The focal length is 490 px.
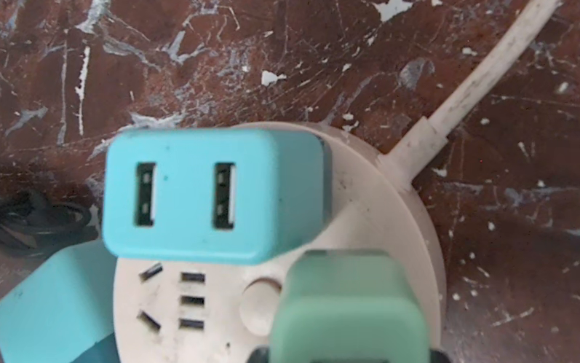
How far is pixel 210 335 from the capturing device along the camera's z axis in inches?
6.24

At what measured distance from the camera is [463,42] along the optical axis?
15.3 centimetres

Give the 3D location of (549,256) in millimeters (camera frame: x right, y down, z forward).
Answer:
(81, 21, 151)

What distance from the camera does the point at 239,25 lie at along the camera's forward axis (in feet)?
0.59

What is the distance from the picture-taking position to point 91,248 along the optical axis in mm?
187

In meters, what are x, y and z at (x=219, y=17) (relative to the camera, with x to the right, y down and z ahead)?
(-0.026, -0.058, 0.182)

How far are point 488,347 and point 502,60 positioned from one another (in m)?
0.08

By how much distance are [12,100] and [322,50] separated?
0.14 meters

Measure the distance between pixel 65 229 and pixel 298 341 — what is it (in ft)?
0.46

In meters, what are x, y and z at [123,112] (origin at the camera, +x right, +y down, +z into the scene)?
(-0.064, -0.027, 0.199)

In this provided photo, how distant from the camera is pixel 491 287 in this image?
0.16 m

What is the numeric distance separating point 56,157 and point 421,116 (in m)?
0.15

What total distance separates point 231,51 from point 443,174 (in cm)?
8.7

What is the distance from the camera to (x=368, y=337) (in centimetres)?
7.8

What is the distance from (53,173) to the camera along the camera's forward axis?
211mm

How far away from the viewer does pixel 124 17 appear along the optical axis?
0.643 feet

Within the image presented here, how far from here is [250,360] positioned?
0.08 m

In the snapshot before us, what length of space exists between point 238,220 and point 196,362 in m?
0.08

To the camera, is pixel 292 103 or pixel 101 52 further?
pixel 101 52
